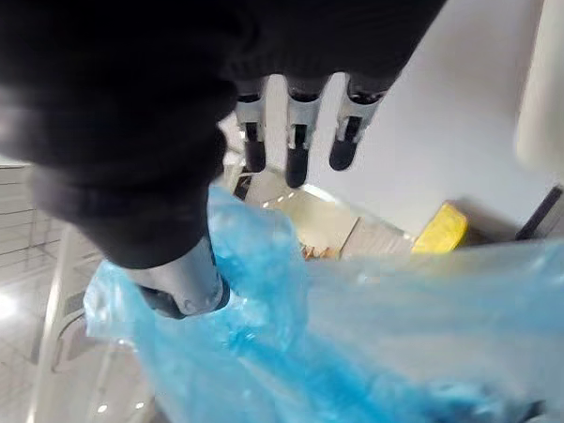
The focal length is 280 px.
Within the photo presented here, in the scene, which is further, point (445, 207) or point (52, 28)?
point (445, 207)

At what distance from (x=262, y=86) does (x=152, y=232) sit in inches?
4.13

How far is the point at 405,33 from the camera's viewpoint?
6.4 centimetres

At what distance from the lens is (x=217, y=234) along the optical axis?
137 mm

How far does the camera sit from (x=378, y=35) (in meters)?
0.060

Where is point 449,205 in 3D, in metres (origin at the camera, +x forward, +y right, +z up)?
(1.355, 0.760, 0.023)

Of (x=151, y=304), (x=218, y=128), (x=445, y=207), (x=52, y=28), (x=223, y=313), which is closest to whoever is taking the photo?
(x=52, y=28)

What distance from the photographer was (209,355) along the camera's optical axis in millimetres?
158

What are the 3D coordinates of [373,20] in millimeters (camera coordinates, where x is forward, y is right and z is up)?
(55, 16, 35)

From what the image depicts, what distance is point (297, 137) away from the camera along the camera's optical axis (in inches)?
7.15

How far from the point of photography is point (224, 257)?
13.7 centimetres

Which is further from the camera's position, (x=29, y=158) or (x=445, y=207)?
(x=445, y=207)

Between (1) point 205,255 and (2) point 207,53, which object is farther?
(1) point 205,255

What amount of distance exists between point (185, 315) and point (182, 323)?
0.250ft

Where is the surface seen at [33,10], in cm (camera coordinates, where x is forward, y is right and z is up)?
(3.2, -2.8, 2.3)

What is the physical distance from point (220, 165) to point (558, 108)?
961mm

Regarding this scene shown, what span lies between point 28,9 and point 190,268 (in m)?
0.057

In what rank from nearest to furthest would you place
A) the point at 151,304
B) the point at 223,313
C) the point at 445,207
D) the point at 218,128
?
1. the point at 218,128
2. the point at 151,304
3. the point at 223,313
4. the point at 445,207

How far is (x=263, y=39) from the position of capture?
56 mm

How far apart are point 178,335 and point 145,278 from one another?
0.103 meters

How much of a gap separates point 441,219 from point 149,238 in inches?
59.12

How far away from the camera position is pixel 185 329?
6.05 inches

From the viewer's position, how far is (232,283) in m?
0.141
